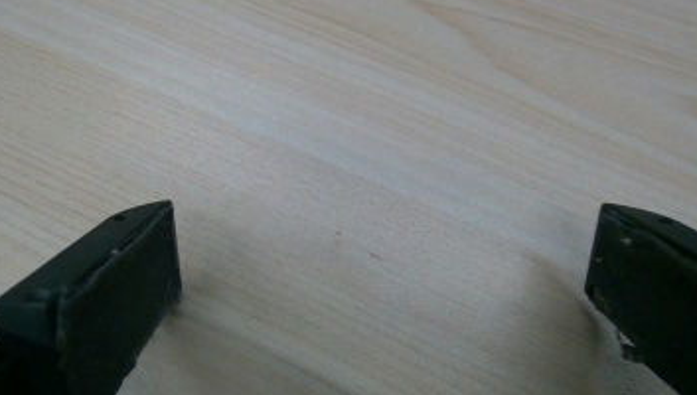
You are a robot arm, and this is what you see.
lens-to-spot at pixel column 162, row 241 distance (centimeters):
7.7
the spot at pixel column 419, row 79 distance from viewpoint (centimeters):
12.9
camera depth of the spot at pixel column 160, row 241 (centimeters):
7.7
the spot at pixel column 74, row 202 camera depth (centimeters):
10.8
